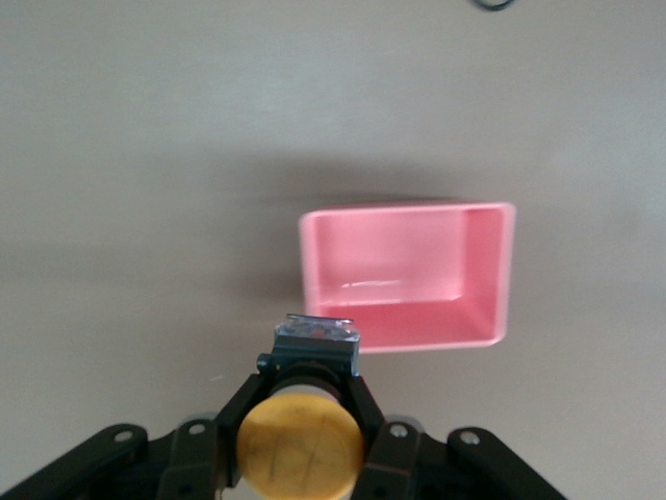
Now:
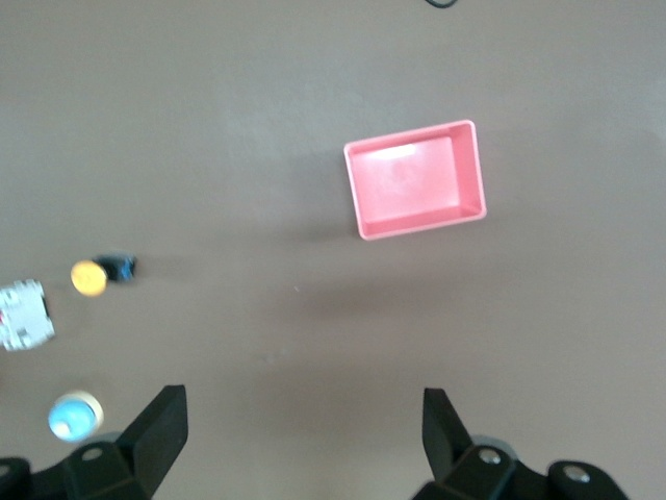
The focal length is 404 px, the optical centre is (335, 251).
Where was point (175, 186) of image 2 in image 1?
[38, 215]
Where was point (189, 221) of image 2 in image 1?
[59, 268]
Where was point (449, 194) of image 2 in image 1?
[450, 282]
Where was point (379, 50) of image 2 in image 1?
[383, 58]
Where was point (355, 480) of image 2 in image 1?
out of view
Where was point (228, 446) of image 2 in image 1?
out of view
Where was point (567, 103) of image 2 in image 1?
[634, 185]
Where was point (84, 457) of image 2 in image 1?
on the gripper
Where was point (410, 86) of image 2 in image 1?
[421, 123]
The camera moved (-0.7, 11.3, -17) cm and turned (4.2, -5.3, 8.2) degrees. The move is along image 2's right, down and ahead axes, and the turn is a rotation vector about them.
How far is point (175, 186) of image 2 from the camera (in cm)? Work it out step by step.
Match in image 1: (38, 215)
Lens distortion: small
Without the rotation = (38, 215) rotated by (-4.2, 5.3, -8.2) degrees = (92, 283)
Disparity in y = 283 - 186 = 97 px
Pixels from centre = 283 - 251 = 32 px
Depth = (focal length × move down - pixels from centre × move ahead) / disparity = (404 × 11.3 - 32 × (-17)) / 97 = (4565.2 - (-544)) / 97 = 5109.2 / 97 = 52.7 cm
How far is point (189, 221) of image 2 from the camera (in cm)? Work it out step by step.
Match in image 1: (59, 268)
Lens distortion: small
Without the rotation = (59, 268) rotated by (-4.2, 5.3, -8.2) degrees = (115, 331)
Disparity in y = 331 - 221 = 110 px
Pixels from centre = 331 - 251 = 80 px
Depth = (focal length × move down - pixels from centre × move ahead) / disparity = (404 × 11.3 - 80 × (-17)) / 110 = (4565.2 - (-1360)) / 110 = 5925.2 / 110 = 53.9 cm
